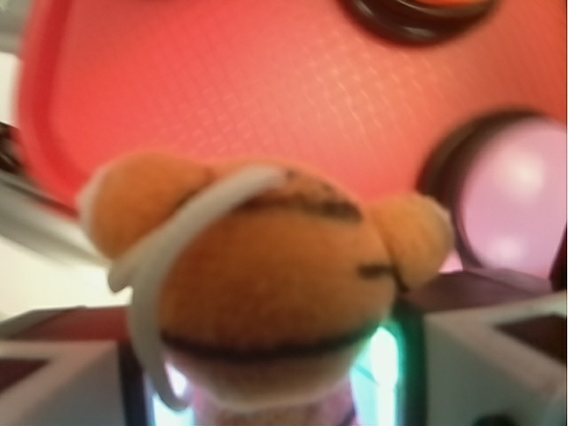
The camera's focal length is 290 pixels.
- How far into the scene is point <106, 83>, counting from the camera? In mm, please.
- approximately 158 mm
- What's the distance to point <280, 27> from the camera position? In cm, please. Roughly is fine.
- approximately 15 cm
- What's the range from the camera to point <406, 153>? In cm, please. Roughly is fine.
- approximately 15 cm
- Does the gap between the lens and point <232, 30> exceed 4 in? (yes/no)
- yes
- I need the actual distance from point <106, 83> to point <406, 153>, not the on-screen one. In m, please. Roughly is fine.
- approximately 0.17 m
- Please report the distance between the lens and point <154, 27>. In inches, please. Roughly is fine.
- approximately 6 in
